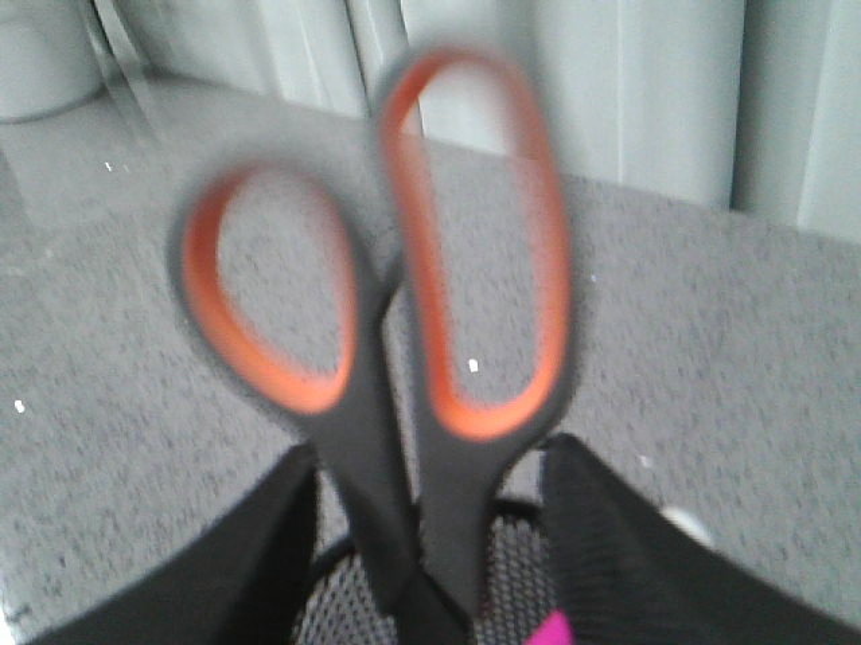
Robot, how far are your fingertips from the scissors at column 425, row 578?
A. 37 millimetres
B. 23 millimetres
A.
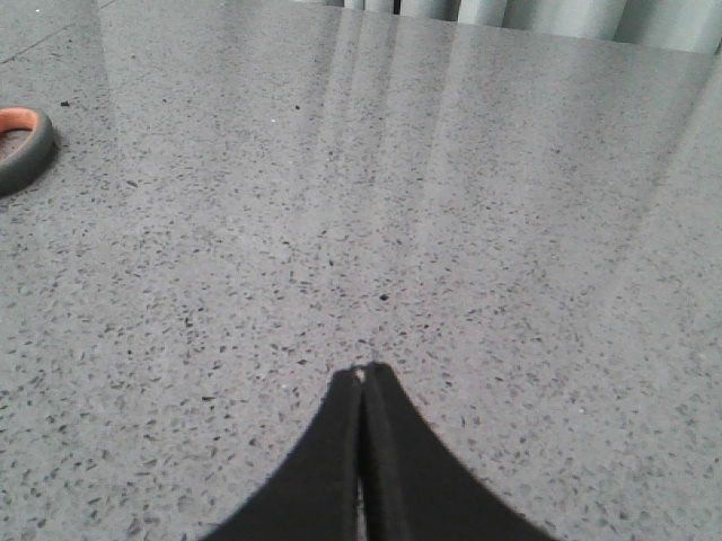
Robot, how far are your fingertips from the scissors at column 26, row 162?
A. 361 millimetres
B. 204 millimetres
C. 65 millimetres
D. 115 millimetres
B.
